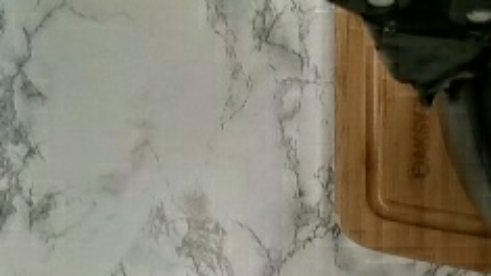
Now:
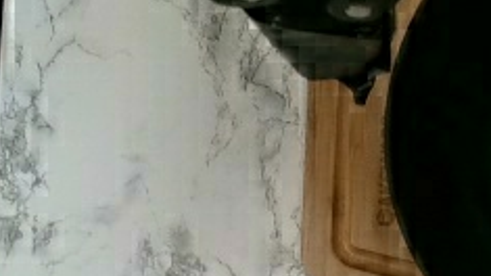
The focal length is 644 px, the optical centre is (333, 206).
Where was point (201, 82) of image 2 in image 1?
[211, 43]
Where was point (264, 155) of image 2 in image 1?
[283, 116]
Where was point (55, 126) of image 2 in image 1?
[47, 94]
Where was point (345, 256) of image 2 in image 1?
[379, 208]
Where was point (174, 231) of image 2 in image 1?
[189, 196]
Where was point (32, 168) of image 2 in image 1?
[23, 138]
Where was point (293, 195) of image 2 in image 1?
[316, 154]
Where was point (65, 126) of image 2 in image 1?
[59, 93]
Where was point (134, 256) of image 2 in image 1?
[146, 224]
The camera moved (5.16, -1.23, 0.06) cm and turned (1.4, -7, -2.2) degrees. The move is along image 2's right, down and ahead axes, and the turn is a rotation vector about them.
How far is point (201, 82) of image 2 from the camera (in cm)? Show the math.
In image 1: (211, 43)
Lens distortion: small
With the camera's turn undone = (211, 43) rotated by (-1.4, 7, 2.2) degrees = (297, 59)
Disparity in x = 297 - 201 = 96 px
Pixels from centre = 297 - 333 = -36 px
Depth = (focal length × move right - pixels from centre × move ahead) / disparity = (644 × 5.16 - (-36) × 0.06) / 96 = (3323.04 - (-2.16)) / 96 = 3325.2 / 96 = 34.6 cm
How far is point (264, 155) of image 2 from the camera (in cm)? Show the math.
In image 1: (283, 116)
Lens distortion: small
With the camera's turn undone = (283, 116) rotated by (-1.4, 7, 2.2) degrees = (365, 132)
Disparity in x = 365 - 264 = 101 px
Pixels from centre = 365 - 333 = 32 px
Depth = (focal length × move right - pixels from centre × move ahead) / disparity = (644 × 5.16 - 32 × 0.06) / 101 = (3323.04 - 1.92) / 101 = 3321.12 / 101 = 32.9 cm
